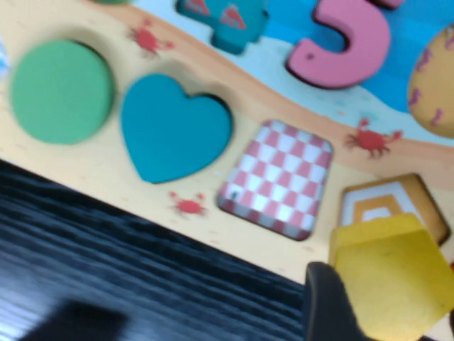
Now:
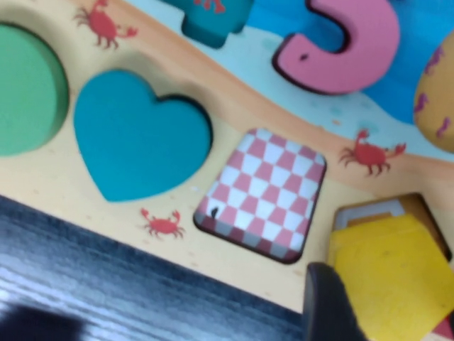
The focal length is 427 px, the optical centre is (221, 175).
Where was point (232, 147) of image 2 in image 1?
[250, 137]
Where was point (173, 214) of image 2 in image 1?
[198, 195]
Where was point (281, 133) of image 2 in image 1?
[293, 123]
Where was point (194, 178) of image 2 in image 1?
[217, 164]
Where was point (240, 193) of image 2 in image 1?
[256, 179]
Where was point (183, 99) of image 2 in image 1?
[209, 96]
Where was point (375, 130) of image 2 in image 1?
[375, 118]
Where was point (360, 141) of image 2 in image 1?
[362, 129]
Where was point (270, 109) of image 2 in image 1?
[282, 102]
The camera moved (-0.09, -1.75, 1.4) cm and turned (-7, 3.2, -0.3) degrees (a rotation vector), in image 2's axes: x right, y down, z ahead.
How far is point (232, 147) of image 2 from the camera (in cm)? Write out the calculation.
In image 1: (250, 137)
Lens distortion: small
Without the rotation = (250, 137) rotated by (7, -3.2, 0.3) degrees = (227, 84)
Disparity in y = 84 − 147 = -63 px
Pixels from centre = 84 − 175 = -91 px
Depth = (focal length × move down − pixels from centre × move ahead) ÷ disparity = (427 × (-1.75) − (-91) × 1.4) ÷ (-63) = (-747.25 − (-127.4)) ÷ (-63) = -619.85 ÷ (-63) = 9.8 cm
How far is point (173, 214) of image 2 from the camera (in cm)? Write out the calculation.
In image 1: (198, 195)
Lens distortion: small
Without the rotation = (198, 195) rotated by (7, -3.2, 0.3) degrees = (174, 143)
Disparity in y = 143 − 214 = -71 px
Pixels from centre = 143 − 175 = -32 px
Depth = (focal length × move down − pixels from centre × move ahead) ÷ disparity = (427 × (-1.75) − (-32) × 1.4) ÷ (-71) = (-747.25 − (-44.8)) ÷ (-71) = -702.45 ÷ (-71) = 9.9 cm
